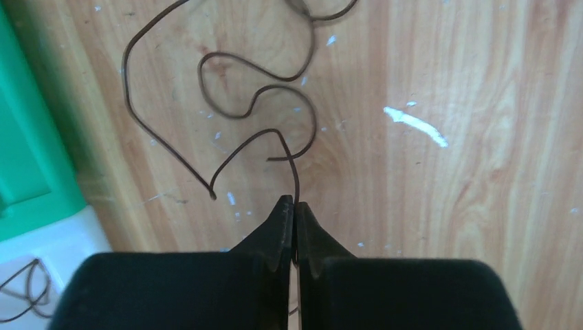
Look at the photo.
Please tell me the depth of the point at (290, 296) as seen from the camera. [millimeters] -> 85 millimeters.
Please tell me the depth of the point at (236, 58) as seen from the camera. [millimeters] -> 140 millimeters.
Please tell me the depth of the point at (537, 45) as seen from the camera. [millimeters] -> 117 millimeters.
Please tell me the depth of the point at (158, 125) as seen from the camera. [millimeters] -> 162 millimeters.
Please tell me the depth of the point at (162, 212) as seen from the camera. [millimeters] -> 186 millimeters.
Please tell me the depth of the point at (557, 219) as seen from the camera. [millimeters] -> 143 millimeters.
